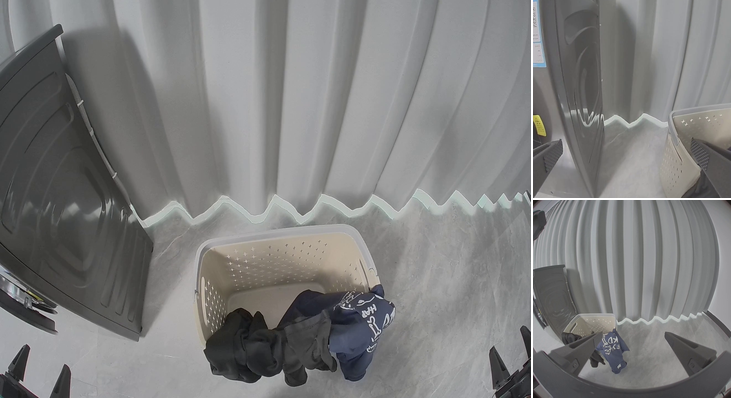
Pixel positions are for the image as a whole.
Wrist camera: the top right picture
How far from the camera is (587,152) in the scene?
1.302 feet

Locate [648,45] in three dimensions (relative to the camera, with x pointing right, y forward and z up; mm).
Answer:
(88, 679, 278)

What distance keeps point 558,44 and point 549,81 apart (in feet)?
0.187

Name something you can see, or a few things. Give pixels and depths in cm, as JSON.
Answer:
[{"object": "basket", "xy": [709, 124], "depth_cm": 58.3}]

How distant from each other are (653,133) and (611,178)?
378 mm

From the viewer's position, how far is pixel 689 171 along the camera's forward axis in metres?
0.352

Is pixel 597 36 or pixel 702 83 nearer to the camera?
pixel 597 36

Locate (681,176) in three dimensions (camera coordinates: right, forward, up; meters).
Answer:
(0.154, 0.402, -0.245)

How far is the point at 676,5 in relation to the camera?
546 mm

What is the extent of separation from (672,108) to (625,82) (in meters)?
0.345

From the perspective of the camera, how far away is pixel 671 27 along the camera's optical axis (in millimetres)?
613

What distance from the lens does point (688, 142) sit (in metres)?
0.633

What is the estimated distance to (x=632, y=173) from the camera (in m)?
0.644

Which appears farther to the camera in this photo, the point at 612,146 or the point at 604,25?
the point at 612,146

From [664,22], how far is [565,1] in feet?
1.887

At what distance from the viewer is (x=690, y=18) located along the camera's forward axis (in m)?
0.614

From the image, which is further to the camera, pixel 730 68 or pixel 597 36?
pixel 730 68

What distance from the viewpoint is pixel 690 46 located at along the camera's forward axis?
2.305 feet
